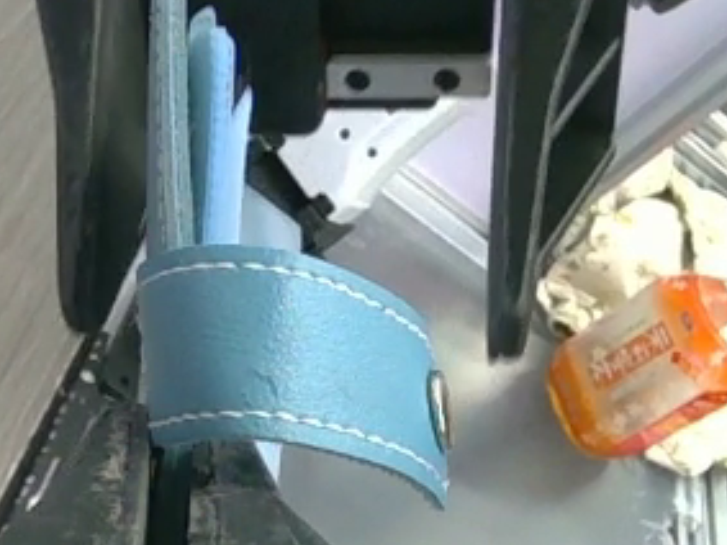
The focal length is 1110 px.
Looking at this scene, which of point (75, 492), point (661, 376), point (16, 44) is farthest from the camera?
point (661, 376)

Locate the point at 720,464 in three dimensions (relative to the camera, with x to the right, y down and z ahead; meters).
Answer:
(0.314, 0.173, 1.058)

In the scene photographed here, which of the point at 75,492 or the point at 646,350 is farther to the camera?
the point at 646,350

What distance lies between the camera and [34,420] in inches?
23.86

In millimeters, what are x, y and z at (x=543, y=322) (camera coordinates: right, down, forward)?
(151, 44, 1006)

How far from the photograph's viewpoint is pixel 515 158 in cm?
19.2

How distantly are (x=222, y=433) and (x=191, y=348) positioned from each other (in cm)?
1.2

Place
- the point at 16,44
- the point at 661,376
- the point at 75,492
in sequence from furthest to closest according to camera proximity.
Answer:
1. the point at 661,376
2. the point at 16,44
3. the point at 75,492

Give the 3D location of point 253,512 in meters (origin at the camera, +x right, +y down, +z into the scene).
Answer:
(-0.010, 0.022, 0.099)

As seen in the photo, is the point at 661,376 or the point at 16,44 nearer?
the point at 16,44

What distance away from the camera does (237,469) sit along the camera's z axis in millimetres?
112

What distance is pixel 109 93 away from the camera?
20.3cm

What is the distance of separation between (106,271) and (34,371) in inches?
17.82

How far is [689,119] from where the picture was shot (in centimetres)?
92.0

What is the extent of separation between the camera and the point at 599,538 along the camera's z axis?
0.885 meters

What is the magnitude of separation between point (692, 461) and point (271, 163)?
1.780ft

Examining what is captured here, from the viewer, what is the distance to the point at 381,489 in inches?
29.85

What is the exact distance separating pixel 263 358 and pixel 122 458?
18 millimetres

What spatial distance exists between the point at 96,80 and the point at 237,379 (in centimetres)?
9.8

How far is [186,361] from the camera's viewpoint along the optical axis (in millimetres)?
123

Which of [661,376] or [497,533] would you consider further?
[661,376]

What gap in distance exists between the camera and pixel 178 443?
0.387ft

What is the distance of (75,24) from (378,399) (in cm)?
11.1
